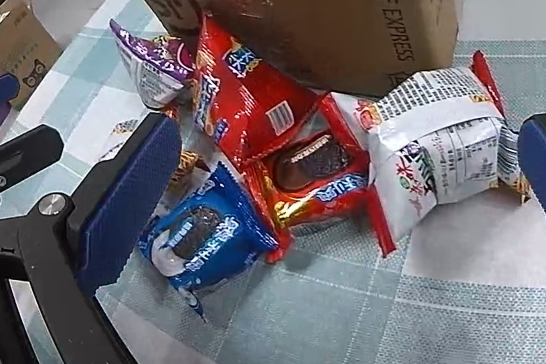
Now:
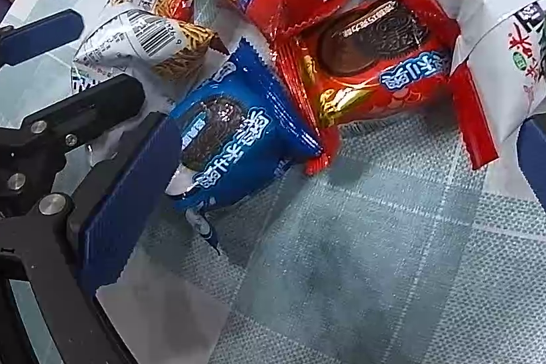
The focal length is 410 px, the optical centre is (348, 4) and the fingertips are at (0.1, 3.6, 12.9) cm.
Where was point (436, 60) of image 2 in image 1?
[357, 179]
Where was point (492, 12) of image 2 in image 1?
[386, 148]
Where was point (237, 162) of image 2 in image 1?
[216, 253]
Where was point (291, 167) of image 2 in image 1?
[258, 258]
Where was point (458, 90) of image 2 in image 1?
[370, 202]
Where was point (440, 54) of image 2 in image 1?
[360, 174]
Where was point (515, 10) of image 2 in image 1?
[400, 147]
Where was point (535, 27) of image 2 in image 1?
[415, 158]
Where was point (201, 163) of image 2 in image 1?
[189, 253]
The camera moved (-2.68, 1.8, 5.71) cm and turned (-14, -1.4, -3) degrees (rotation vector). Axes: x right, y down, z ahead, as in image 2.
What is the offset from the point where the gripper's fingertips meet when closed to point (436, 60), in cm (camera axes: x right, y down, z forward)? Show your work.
In image 1: (357, 179)
Lens distortion: significant, but it mostly cancels in the depth
Corrected for the turn = (357, 179) rotated by (14, 1.4, 3) degrees = (360, 70)
Disparity in x = 360 - 436 = -76 px
Pixels from centre = 360 - 348 = 12 px
Depth = (focal length * move right - pixels from centre * move ahead) / disparity = (410 * (-2.68) - 12 * 5.71) / (-76) = (-1098.8 - 68.52) / (-76) = -1167.32 / (-76) = 15.4 cm
Right of the camera = (x - centre x) * depth / focal length = (436 - 348) * 15.4 / 410 = 3.3 cm
Down from the camera = (y - centre y) * depth / focal length = (60 - 4) * 15.4 / 410 = 2.1 cm
From the fingertips = (right, down, depth) - fingertips = (3.3, 2.1, 15.4) - (0.1, 3.6, 12.9) = (3.2, -1.5, 2.5) cm
Is that point where the fingertips would close? no
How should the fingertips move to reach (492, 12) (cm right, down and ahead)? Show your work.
In image 1: (386, 148)
Lens distortion: small
Corrected for the turn = (386, 148) rotated by (14, 1.4, 3) degrees = (389, 45)
Disparity in x = 389 - 492 = -103 px
Pixels from centre = 389 - 348 = 41 px
Depth = (focal length * move right - pixels from centre * move ahead) / disparity = (410 * (-2.68) - 41 * 5.71) / (-103) = (-1098.8 - 234.11) / (-103) = -1332.91 / (-103) = 12.9 cm
Right of the camera ≈ 4.7 cm
Down from the camera ≈ 0.3 cm
From the fingertips = (right, down, depth) - fingertips = (4.7, 0.3, 12.9) - (0.1, 3.6, 12.9) = (4.6, -3.3, 0.0) cm
Is that point where the fingertips would close? no
